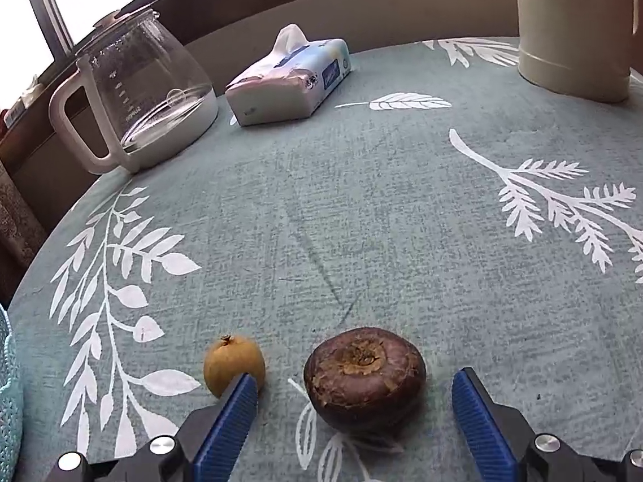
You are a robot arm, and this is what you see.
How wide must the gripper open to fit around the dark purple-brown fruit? roughly 4.1 cm
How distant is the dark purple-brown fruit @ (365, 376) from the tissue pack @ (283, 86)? roughly 28.1 cm
